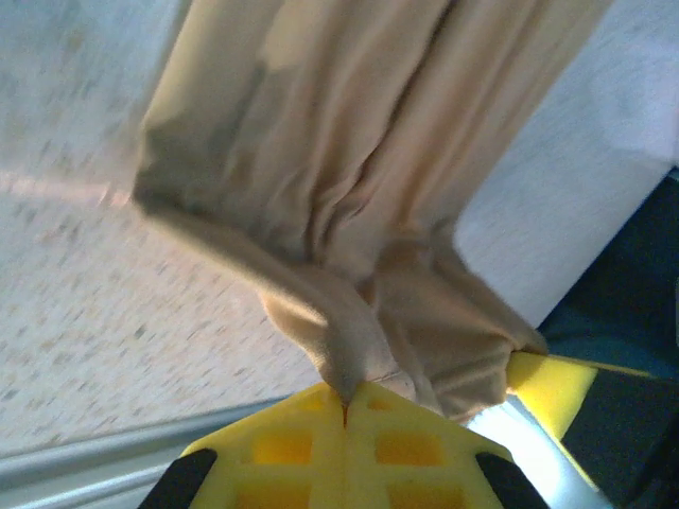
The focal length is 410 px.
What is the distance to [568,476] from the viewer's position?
606 millimetres

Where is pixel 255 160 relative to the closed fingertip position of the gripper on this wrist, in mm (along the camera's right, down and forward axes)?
(-32, -68, 58)

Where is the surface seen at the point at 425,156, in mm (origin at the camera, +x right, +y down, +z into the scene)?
(43, -49, 206)

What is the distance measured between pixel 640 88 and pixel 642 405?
0.274 m

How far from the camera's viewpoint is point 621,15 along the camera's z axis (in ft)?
0.800

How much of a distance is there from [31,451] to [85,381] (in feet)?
0.134

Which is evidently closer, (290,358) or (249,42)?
(249,42)

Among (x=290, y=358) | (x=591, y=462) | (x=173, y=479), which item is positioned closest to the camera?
(x=173, y=479)

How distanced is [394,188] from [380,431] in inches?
5.97

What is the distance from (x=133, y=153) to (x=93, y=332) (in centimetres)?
7.4

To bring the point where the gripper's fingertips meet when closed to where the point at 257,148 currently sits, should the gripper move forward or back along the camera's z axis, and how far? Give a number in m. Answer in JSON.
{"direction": "forward", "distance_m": 0.055}

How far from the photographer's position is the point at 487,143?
23.5cm

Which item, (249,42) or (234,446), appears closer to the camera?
(234,446)

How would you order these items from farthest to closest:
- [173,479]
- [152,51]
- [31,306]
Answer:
[31,306] > [152,51] > [173,479]

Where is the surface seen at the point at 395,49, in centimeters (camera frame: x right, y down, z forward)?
(2.1, -7.9, 15.8)

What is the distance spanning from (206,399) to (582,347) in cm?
59.7

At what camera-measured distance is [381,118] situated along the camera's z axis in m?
0.173

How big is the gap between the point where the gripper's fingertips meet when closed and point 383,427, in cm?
2.4

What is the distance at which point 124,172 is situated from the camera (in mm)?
128

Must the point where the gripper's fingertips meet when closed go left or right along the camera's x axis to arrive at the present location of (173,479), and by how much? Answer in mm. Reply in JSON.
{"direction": "left", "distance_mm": 24}

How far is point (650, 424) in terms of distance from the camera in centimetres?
16.5

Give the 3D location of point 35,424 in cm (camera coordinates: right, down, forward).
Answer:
(-12.4, 7.0, 16.6)

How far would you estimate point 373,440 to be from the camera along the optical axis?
67 millimetres

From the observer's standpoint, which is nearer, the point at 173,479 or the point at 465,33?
the point at 173,479

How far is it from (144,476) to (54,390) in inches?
4.06

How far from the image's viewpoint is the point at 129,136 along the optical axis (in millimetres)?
123

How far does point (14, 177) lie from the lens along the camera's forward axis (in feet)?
0.365
